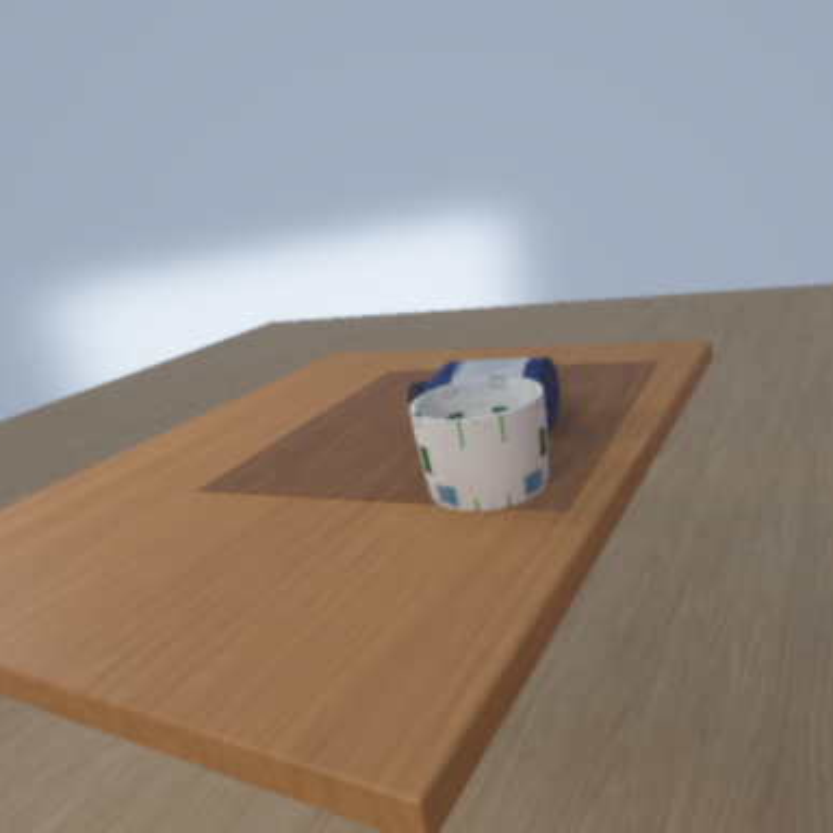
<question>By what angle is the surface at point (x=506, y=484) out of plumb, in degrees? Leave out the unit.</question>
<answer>5</answer>
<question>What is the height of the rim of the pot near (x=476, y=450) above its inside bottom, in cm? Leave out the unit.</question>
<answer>7.0</answer>
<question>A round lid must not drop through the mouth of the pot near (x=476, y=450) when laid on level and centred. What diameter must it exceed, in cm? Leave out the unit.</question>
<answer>9.9</answer>
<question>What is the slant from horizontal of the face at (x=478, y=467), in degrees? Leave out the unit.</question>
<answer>86</answer>
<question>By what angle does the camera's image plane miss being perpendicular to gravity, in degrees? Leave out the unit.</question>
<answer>72</answer>
